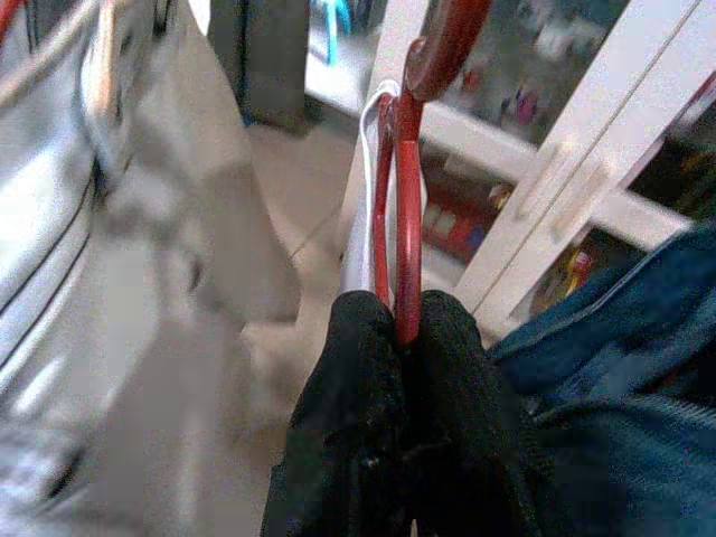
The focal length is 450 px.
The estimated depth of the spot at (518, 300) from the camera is 845 millimeters.
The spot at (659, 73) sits 538 millimeters from the camera.
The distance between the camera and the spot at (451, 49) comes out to 66 millimeters.
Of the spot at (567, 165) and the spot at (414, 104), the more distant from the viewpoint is the spot at (567, 165).
